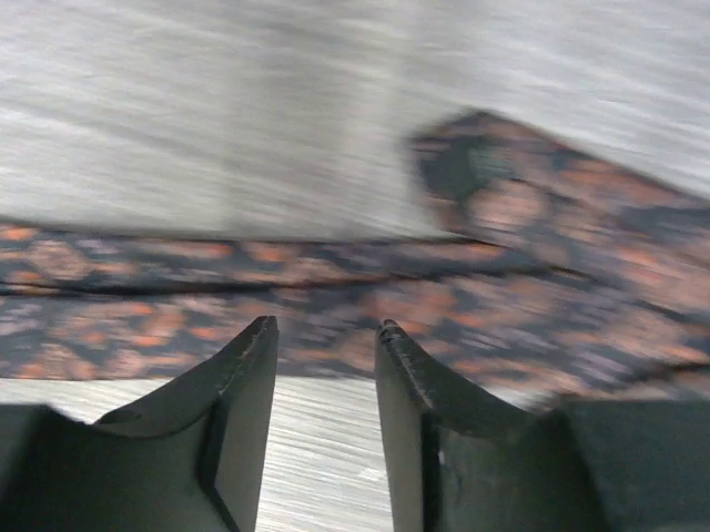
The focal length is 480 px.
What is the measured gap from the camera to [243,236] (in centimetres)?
15.6

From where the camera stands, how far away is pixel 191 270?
16.1cm

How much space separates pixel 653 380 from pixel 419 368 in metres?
0.125

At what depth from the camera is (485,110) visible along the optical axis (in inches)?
5.50

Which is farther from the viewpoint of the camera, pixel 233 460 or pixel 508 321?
pixel 508 321

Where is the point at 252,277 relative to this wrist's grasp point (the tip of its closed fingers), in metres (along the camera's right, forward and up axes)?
(-0.025, 0.013, 0.016)

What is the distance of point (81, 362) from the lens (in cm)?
17.6

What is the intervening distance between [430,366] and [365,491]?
130mm

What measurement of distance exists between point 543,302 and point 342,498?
121mm

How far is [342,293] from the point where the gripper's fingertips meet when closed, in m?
0.019

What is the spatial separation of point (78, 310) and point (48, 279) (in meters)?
0.015

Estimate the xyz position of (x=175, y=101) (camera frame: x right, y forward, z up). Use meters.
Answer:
(-0.052, 0.137, 0.048)

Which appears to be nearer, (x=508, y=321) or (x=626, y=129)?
(x=626, y=129)

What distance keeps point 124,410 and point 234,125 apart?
92 mm

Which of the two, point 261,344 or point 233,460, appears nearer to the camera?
point 233,460

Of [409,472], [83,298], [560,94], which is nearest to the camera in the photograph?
[409,472]

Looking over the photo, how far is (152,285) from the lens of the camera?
0.163 meters

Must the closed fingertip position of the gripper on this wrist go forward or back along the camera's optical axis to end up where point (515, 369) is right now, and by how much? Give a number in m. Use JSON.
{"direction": "forward", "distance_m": 0.029}

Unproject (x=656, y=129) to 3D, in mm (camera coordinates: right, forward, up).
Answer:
(87, 142, 40)

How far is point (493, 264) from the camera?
0.526ft

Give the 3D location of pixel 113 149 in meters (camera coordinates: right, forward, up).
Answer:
(-0.074, 0.143, 0.036)

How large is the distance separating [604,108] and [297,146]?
3.49 inches

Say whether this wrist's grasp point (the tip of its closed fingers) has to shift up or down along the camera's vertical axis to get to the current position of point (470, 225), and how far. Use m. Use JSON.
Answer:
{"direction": "up", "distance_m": 0.033}

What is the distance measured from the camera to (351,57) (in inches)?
5.24

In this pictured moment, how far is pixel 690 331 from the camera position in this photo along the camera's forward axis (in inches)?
6.73

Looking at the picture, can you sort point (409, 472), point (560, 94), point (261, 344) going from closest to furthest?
point (409, 472), point (261, 344), point (560, 94)

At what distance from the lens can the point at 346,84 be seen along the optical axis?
13.6cm
